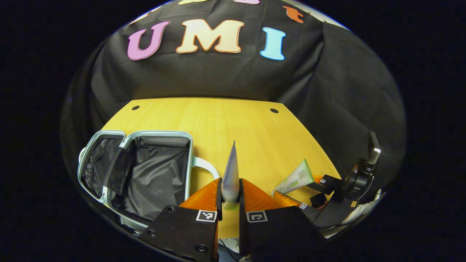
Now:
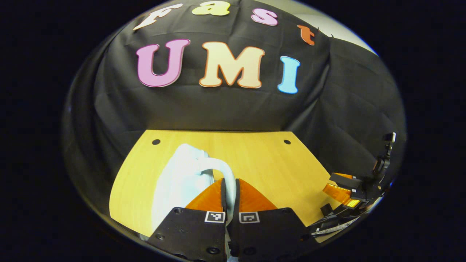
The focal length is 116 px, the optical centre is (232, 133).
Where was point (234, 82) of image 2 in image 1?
[210, 48]
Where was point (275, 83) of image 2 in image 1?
[257, 49]
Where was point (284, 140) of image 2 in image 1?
[271, 109]
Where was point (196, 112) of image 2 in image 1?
[173, 78]
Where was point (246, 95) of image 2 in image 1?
[224, 59]
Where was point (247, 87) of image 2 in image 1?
[225, 52]
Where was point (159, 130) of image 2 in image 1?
[142, 99]
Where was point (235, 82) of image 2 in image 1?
[211, 47]
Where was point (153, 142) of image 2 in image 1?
[132, 108]
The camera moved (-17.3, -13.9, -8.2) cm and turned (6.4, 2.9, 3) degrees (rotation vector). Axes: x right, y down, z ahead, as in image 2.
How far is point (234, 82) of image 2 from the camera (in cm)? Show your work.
Same point in image 1: (210, 48)
Lens distortion: too large to triangulate
Depth by eye ≈ 57.3 cm
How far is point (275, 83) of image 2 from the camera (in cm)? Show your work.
Same point in image 1: (257, 49)
Lens distortion: too large to triangulate
Depth by eye ≈ 61.3 cm
